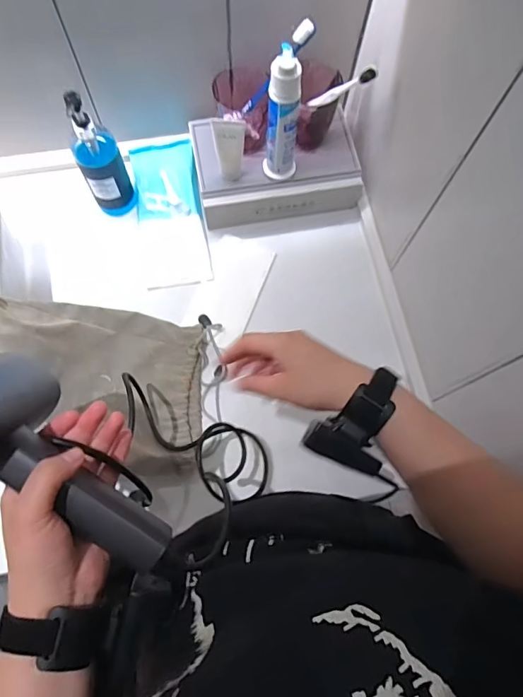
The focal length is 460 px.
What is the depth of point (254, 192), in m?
0.69
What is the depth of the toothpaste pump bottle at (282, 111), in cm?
60.7
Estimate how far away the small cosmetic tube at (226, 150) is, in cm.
63.8
